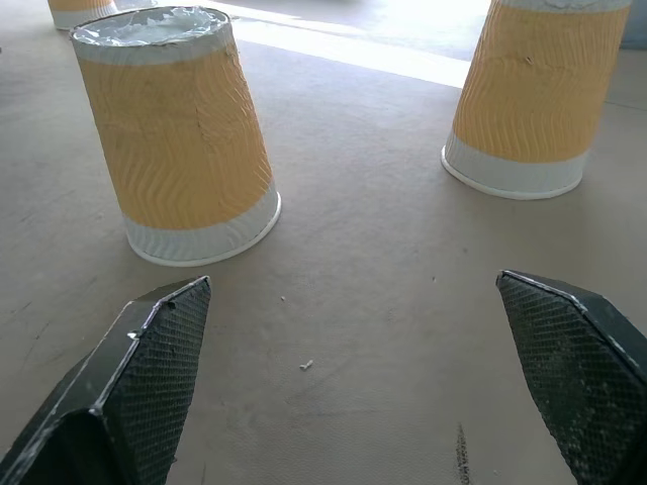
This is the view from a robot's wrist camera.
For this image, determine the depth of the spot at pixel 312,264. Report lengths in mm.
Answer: 174 millimeters
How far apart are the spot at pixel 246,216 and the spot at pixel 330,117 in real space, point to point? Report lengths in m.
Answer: 0.126 meters
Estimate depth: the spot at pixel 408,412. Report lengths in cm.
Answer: 12.5 centimeters
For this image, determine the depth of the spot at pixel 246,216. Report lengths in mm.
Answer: 181 millimeters
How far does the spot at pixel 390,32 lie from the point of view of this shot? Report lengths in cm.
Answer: 41.0 centimeters
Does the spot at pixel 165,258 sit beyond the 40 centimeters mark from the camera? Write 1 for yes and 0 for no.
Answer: 0
